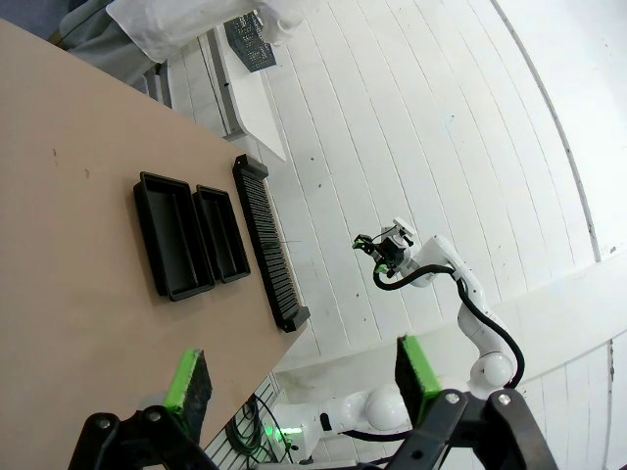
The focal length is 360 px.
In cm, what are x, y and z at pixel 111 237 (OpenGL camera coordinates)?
(-25.6, 0.3, -40.3)

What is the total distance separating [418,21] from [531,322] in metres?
2.047

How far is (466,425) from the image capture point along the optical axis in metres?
0.091

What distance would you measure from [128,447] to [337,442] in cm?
227.2

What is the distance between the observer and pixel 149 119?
56.4 cm

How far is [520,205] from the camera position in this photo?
73.21 inches

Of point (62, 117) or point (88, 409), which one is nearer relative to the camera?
point (88, 409)

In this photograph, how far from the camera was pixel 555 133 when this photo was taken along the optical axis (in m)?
1.789

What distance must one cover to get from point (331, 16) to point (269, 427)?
245.1 cm

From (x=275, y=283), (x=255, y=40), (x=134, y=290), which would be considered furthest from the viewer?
(x=255, y=40)

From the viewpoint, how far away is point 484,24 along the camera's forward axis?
74.21 inches

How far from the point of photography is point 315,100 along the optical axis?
217.4cm

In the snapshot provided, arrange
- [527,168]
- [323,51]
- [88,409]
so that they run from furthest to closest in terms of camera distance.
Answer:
[323,51], [527,168], [88,409]

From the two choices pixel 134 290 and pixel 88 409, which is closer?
pixel 88 409

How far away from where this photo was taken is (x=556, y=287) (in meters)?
1.732

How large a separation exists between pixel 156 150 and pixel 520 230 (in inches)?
78.46

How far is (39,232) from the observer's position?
0.951ft

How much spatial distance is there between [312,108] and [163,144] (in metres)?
1.745

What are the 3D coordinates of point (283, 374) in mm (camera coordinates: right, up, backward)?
(-177, -841, -2106)

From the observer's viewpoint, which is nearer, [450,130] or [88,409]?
[88,409]

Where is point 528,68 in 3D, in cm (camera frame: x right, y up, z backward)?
(141.9, 112.7, -182.4)

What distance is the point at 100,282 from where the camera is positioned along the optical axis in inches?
14.29

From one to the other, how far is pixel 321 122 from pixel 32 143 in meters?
2.009
